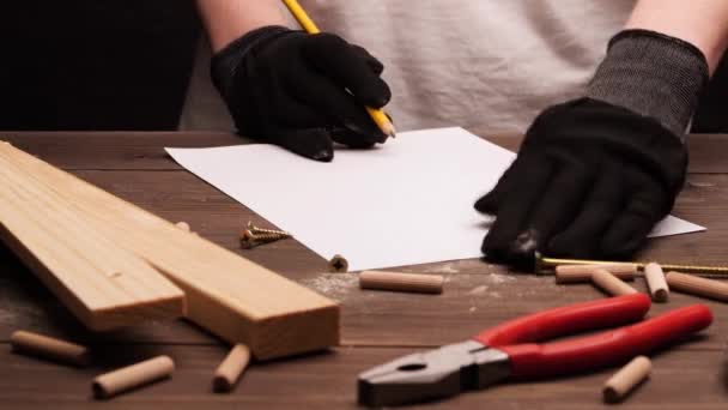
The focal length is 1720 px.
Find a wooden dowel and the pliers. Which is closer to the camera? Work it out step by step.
Wooden dowel: pixel (401, 282), depth ≈ 90.0 cm
Pliers: pixel (528, 354), depth ≈ 79.2 cm
Depths: 79.2 < 90.0
Closer: pliers
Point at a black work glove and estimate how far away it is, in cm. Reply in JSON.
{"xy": [600, 157], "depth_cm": 102.2}
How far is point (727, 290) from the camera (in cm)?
89.8
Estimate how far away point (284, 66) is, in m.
1.266
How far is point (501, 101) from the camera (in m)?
1.476
